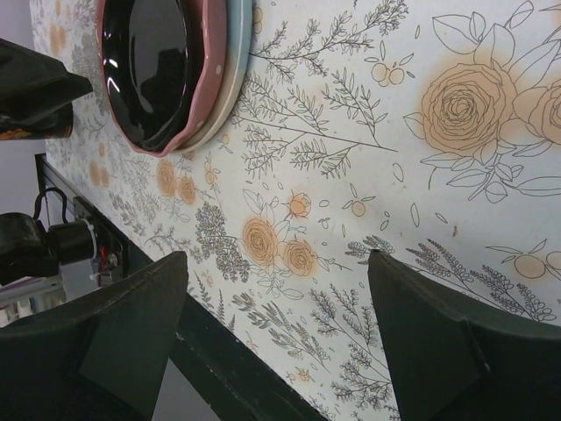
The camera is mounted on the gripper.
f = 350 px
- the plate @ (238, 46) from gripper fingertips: 162 millimetres
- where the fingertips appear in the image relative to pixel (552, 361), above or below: above
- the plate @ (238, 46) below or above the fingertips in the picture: above
